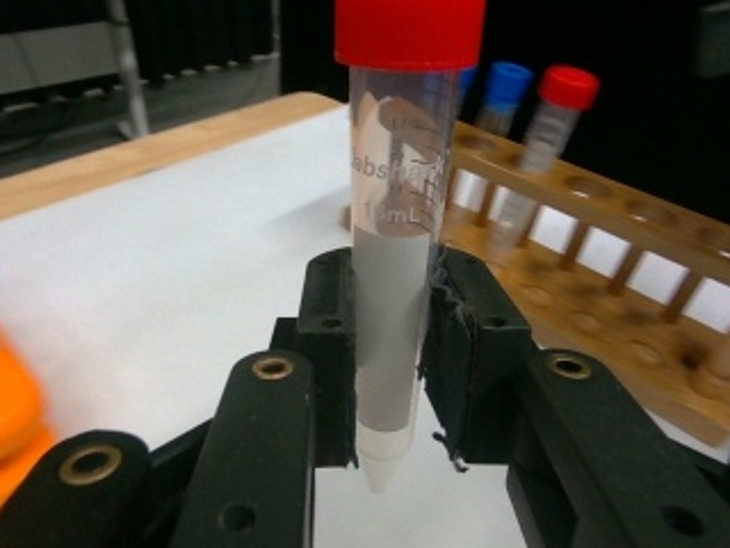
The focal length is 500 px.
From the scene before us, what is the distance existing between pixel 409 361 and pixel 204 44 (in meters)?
2.426

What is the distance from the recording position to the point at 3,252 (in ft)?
0.951

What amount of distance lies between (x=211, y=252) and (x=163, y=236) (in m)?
0.037

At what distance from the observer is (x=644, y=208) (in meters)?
0.230

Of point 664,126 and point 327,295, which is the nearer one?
point 327,295

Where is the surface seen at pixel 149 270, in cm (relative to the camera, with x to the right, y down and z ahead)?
(-12.9, -0.2, 29.0)

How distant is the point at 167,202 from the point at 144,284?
89mm

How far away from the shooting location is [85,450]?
5.8cm

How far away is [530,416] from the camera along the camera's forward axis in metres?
0.067

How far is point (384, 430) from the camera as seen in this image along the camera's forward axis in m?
0.103

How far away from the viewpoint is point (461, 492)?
8.06 inches

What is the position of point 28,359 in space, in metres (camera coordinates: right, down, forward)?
(-0.163, 0.041, 0.232)

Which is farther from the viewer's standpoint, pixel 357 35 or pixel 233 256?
pixel 233 256

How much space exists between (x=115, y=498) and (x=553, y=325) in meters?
0.250

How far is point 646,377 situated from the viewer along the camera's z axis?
0.245m

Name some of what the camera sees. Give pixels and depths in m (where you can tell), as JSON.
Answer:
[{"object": "clear tube", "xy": [398, 229]}, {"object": "wooden rack", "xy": [660, 318], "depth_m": 0.280}, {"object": "blue-capped tube", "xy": [498, 103], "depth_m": 0.244}]

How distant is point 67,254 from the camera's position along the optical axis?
0.963 ft

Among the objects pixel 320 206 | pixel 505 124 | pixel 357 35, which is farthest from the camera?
pixel 320 206
